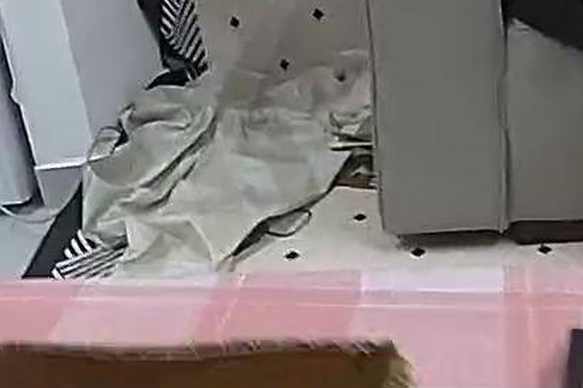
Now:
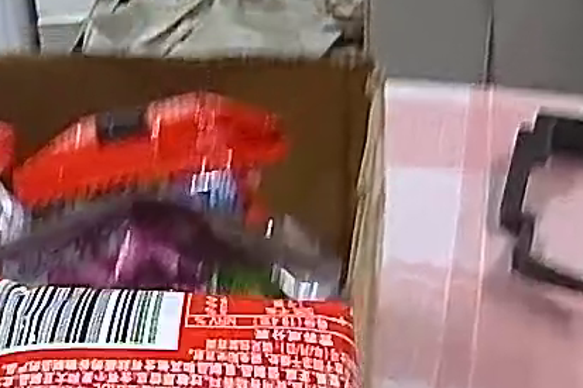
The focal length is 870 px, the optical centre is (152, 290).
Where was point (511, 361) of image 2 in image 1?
out of view
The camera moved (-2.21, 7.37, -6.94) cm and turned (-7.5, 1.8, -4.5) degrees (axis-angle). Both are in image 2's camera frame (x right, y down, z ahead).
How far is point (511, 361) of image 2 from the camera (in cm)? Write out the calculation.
Match in image 1: out of view, so can't triangulate
Estimated depth ≈ 33.6 cm
